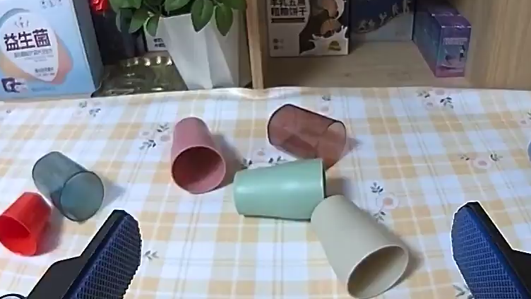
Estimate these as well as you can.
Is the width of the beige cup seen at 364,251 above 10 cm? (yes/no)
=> no
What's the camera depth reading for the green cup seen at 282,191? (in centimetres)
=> Close to 49 cm.
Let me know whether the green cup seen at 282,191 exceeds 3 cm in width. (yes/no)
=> yes
